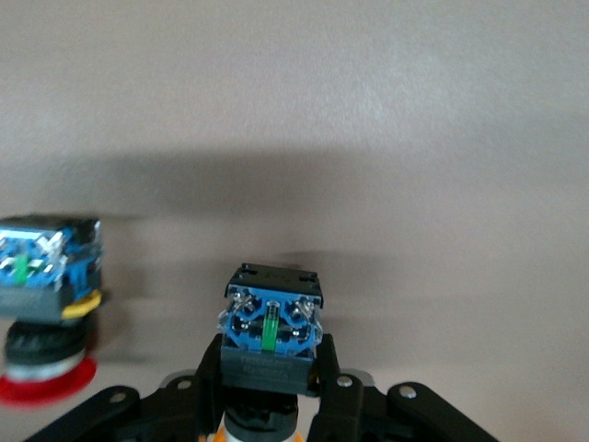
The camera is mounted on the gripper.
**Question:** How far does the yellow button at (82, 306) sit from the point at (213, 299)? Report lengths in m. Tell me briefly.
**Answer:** Going straight from the point at (213, 299) to the yellow button at (82, 306) covers 0.058 m.

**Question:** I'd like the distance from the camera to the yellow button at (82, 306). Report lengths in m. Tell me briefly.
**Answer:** The yellow button at (82, 306) lies at roughly 0.158 m from the camera.

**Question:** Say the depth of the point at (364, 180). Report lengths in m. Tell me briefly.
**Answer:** The point at (364, 180) appears at a camera distance of 0.163 m.

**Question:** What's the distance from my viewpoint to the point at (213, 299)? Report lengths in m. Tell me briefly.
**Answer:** The distance between the lens and the point at (213, 299) is 0.177 m.

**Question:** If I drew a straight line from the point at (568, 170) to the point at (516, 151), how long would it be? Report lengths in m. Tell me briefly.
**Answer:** Between the point at (568, 170) and the point at (516, 151), the distance is 0.026 m.

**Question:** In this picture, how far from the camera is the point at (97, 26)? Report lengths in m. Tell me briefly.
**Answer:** From the lens, the point at (97, 26) is about 0.150 m away.

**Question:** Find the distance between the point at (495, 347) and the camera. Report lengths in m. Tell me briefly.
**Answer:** The point at (495, 347) sits 0.180 m from the camera.

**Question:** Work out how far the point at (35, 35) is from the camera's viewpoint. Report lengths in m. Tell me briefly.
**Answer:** The camera sees the point at (35, 35) at a depth of 0.152 m.

